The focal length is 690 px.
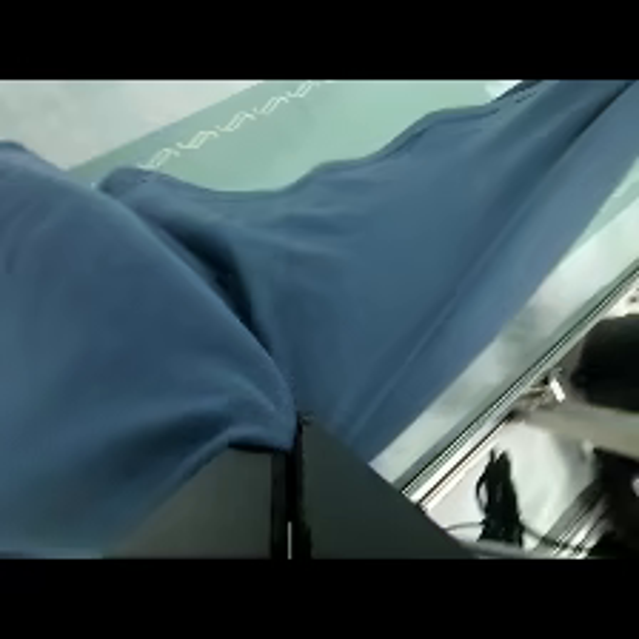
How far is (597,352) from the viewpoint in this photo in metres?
0.597

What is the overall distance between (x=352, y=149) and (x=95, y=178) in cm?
20.6

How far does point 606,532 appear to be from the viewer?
1.961 feet

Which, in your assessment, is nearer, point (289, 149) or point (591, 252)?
point (289, 149)

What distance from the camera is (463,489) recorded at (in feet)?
1.768

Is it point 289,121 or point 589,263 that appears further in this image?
point 589,263

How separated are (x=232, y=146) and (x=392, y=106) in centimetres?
15.5

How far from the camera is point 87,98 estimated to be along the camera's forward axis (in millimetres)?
463

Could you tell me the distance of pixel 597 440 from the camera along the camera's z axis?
1.766ft

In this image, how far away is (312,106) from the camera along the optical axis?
54.0 cm

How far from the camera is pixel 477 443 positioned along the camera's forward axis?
55.3 centimetres

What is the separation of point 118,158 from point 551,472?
1.409ft

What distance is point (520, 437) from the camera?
574 millimetres

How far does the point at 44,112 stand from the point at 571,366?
1.527 feet

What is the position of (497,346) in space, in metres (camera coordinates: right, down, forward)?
(0.169, 0.014, 0.580)

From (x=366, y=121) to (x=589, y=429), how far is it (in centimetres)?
30.5

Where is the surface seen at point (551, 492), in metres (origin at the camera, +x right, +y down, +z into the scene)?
(0.215, 0.136, 0.578)

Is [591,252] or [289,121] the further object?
[591,252]

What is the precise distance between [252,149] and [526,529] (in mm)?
373

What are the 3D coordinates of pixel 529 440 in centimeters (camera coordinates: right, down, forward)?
(19.5, 9.3, 57.8)

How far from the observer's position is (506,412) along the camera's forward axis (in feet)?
1.868
